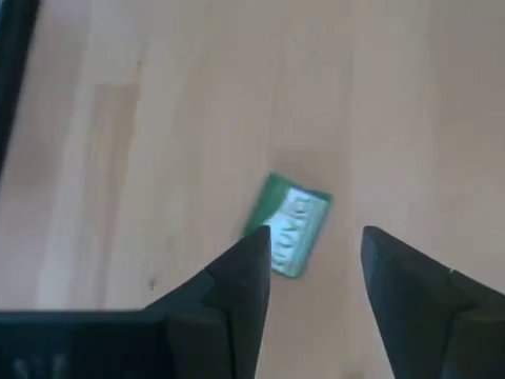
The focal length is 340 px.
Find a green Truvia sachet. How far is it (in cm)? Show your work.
Position in the image: (291, 208)
Edges: (252, 211), (315, 238)
Apparent span = √((315 − 252)² + (238 − 211)²) = 69 px
Physical span ≈ 3.9 cm
Depth = focal length × physical span ÷ apparent span = 340 × 3.9 ÷ 69 = 19.2 cm
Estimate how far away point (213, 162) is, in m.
0.210
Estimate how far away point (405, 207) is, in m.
0.188
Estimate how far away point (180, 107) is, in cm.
22.1
